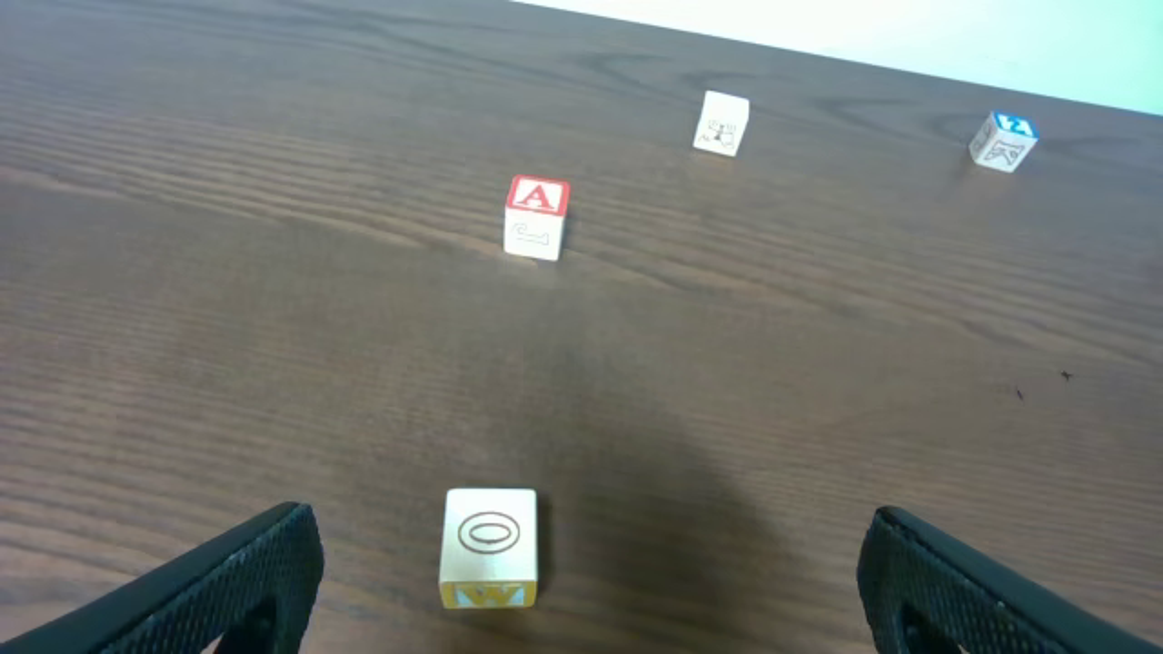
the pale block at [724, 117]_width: 0.029 m
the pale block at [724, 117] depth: 0.391 m
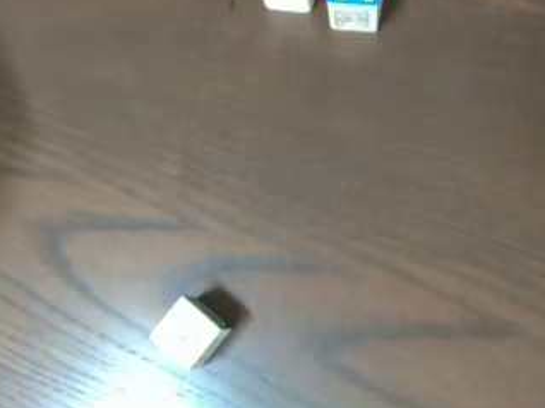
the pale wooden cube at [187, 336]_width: 0.033 m
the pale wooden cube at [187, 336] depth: 0.313 m
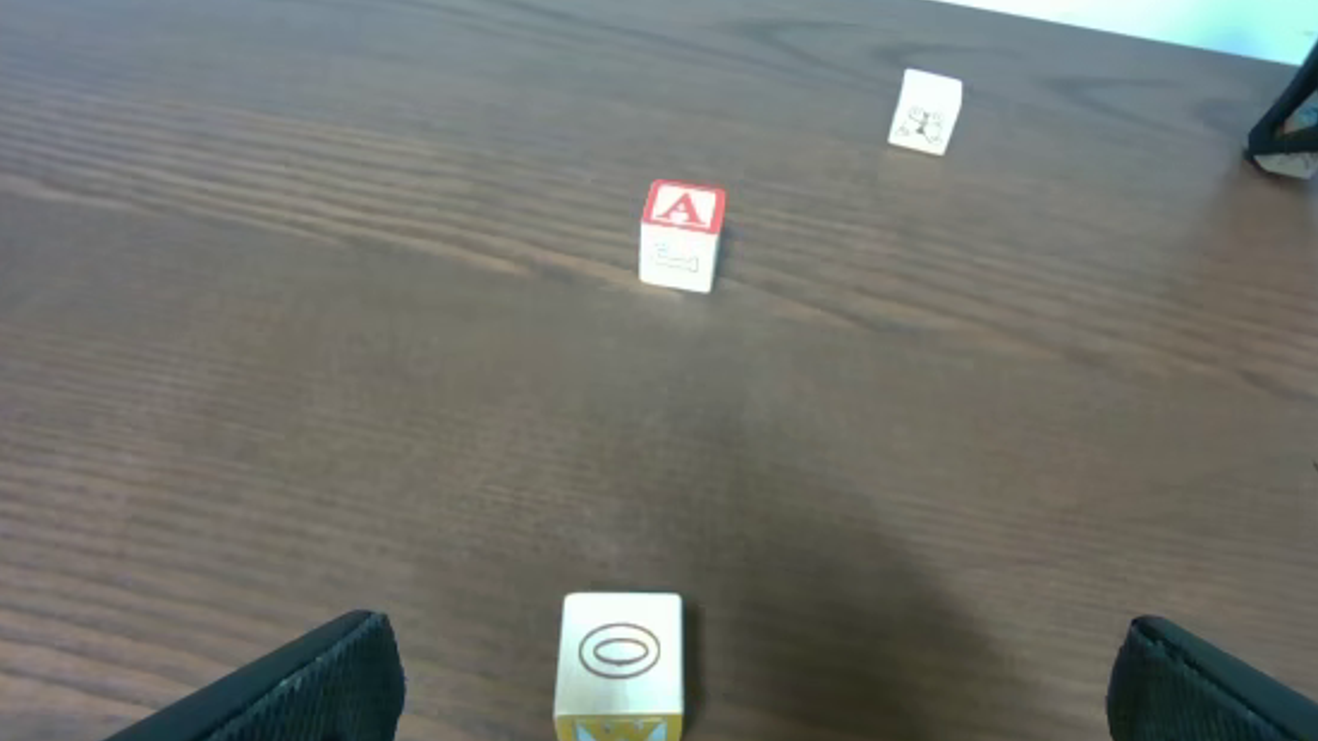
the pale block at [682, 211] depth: 0.297 m
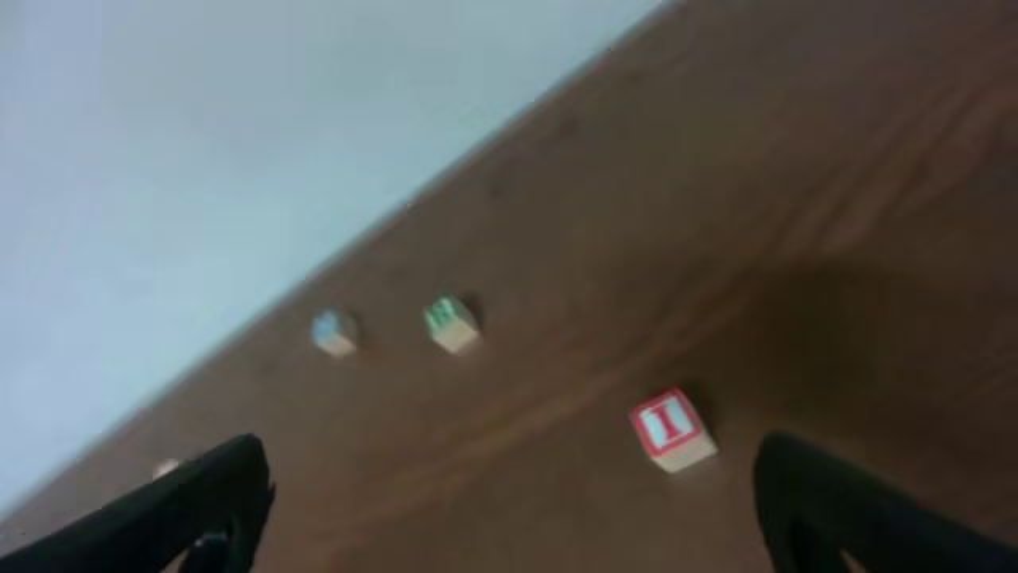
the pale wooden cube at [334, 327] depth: 0.498 m
